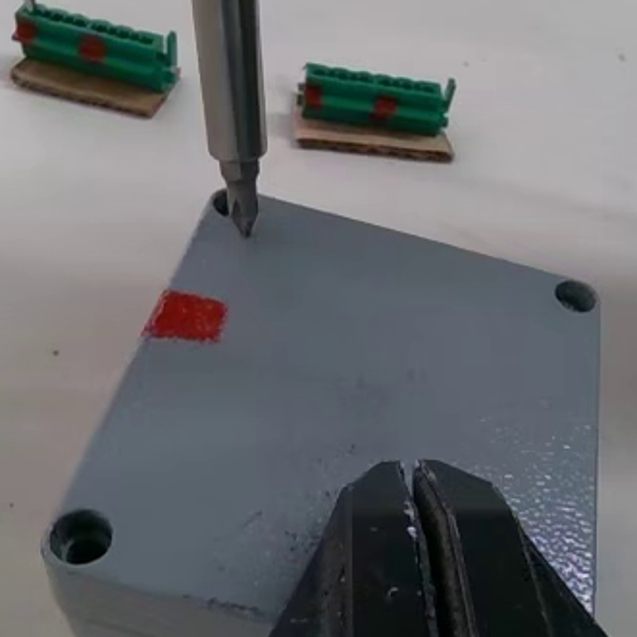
For a person facing the camera, which one is on their right, the green terminal block @ (339,95) or the screwdriver @ (224,4)?
Answer:
the screwdriver
If the photo were cut along a vertical line running between the green terminal block @ (339,95) and the screwdriver @ (224,4), which piece would hold the green terminal block @ (339,95), the right or left one?
Answer:
right
